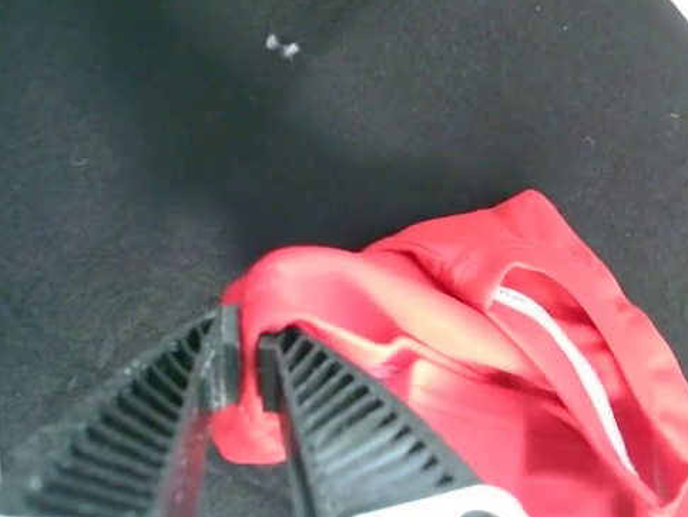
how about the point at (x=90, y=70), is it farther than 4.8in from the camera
Yes

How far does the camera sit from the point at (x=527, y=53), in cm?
27.3

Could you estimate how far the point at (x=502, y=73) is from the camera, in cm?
27.2

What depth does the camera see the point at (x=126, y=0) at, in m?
0.275

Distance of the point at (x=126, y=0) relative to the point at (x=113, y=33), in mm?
16

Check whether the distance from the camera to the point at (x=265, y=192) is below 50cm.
Yes

